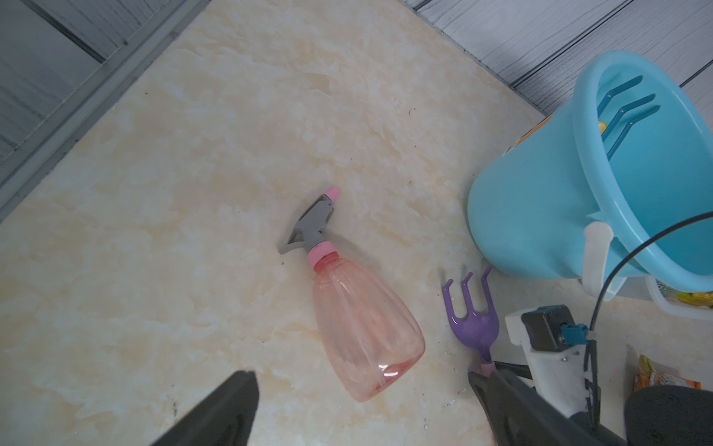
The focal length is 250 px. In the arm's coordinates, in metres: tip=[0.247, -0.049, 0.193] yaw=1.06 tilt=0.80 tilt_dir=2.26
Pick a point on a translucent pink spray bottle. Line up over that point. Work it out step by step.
Translucent pink spray bottle: pixel (370, 330)
Spot straight below the gripper: (303, 332)
Error right in the image ≈ 0.044 m
Error up in the image ≈ 0.006 m
Image right, in the arm's axes = (cos(yaw), sin(yaw)) = (cos(1.06), sin(1.06)) = (0.489, 0.872)
Image up, in the arm's axes = (-sin(yaw), cos(yaw)) = (-0.872, 0.489)
Move = error right * image right + error up * image up = 0.044 * (0.489, 0.872) + 0.006 * (-0.872, 0.489) = (0.016, 0.041) m
Target = tip + move = (0.247, -0.049) + (0.016, 0.041) = (0.263, -0.008) m
Distance to move = sqrt(0.016^2 + 0.041^2) = 0.044 m
Lined up already (within 0.02 m)? 0.044 >= 0.02, so no
